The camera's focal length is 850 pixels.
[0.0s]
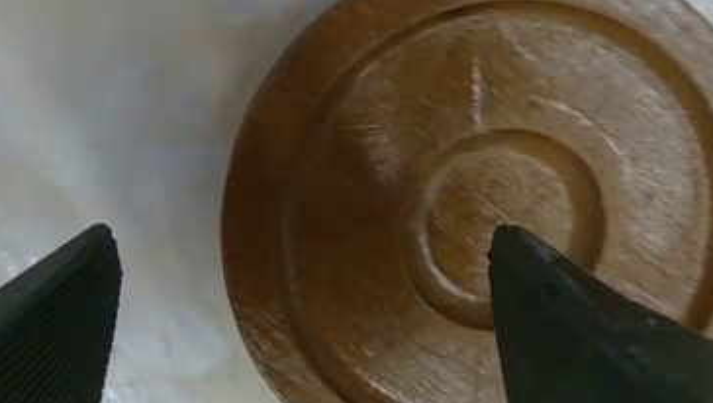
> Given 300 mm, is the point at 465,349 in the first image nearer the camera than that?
yes
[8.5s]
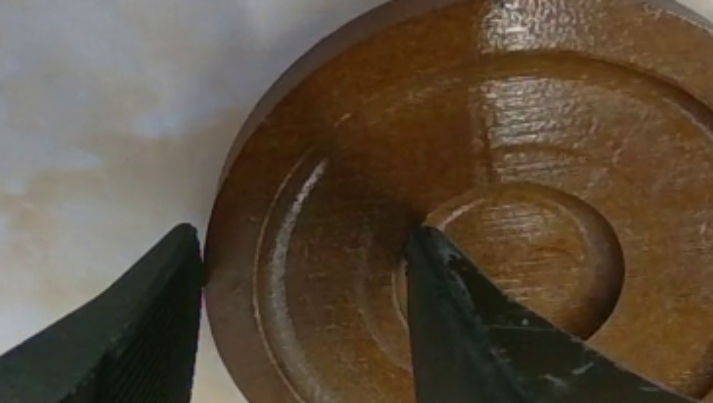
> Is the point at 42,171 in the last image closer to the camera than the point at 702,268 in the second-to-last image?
yes
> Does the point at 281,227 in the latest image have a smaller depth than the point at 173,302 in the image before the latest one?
yes
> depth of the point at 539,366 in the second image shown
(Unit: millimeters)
88
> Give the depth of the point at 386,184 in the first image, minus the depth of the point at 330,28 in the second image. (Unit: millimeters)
28
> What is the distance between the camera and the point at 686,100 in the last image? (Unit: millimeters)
138
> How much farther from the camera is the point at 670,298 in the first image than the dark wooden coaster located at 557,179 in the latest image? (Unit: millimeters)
38
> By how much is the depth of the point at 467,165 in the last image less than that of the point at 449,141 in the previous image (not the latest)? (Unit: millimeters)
23
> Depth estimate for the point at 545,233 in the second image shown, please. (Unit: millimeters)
152
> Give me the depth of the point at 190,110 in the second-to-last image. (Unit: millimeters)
164
